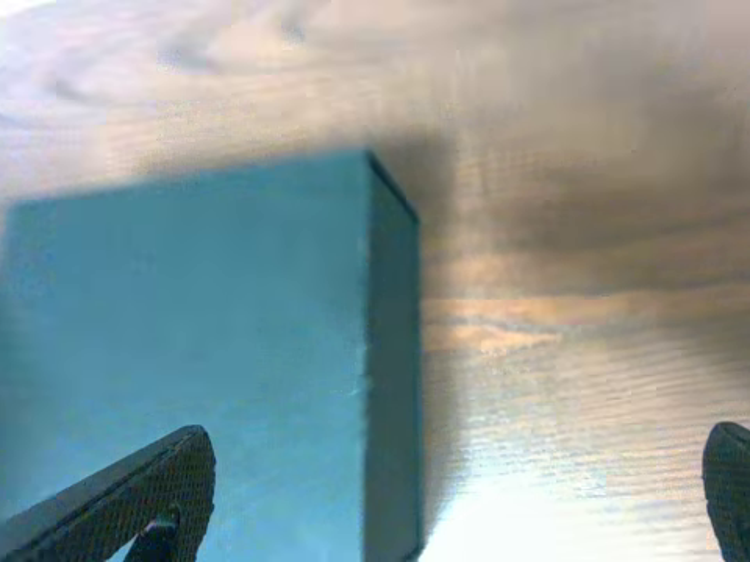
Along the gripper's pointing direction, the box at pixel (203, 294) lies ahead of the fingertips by 12 centimetres.
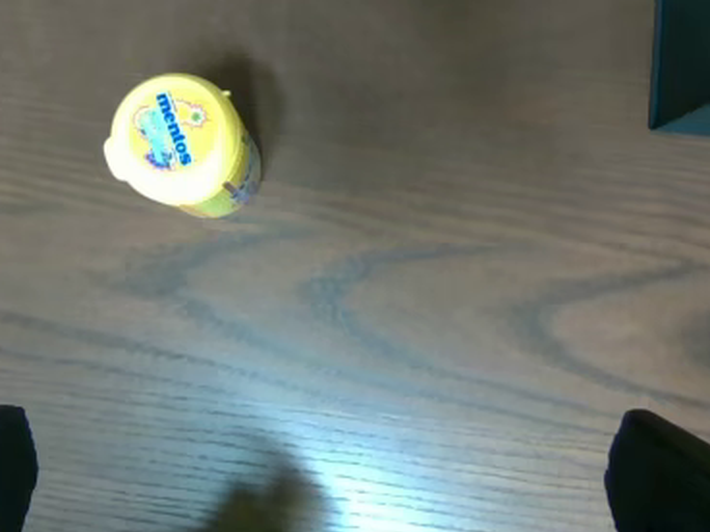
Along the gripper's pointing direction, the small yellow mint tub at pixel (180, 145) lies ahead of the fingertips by 18 centimetres.
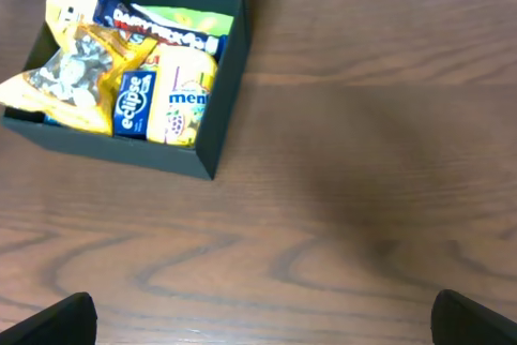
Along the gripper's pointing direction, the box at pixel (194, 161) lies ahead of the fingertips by 23 centimetres.
